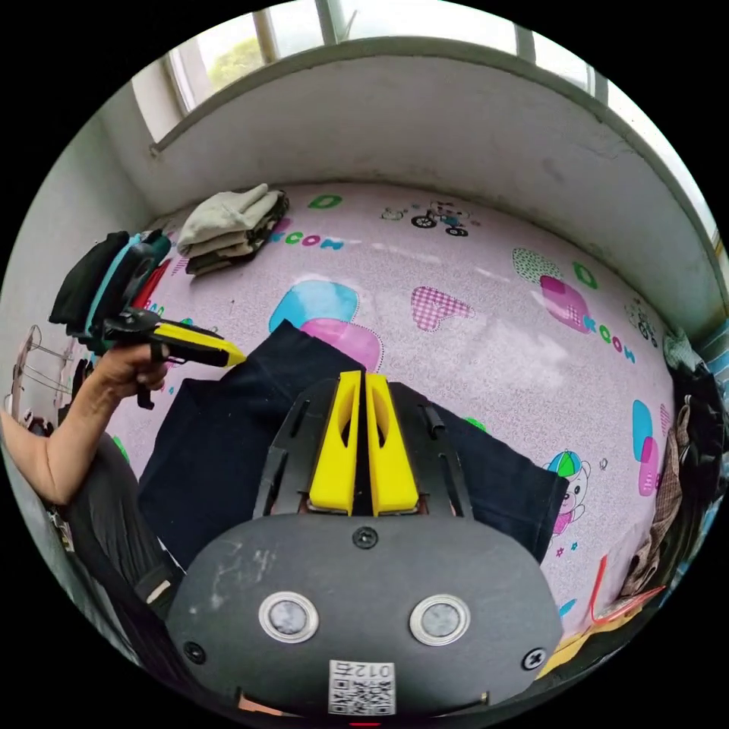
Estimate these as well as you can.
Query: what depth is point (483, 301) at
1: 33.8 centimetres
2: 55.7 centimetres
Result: 1
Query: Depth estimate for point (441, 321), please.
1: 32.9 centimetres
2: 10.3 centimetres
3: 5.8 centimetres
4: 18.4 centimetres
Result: 1
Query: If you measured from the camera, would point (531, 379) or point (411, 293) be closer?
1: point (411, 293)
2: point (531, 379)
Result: 2
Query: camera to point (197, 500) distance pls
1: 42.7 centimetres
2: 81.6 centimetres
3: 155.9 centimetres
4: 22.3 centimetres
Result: 4
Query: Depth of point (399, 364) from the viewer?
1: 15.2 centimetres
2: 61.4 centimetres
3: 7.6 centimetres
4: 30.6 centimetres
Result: 4
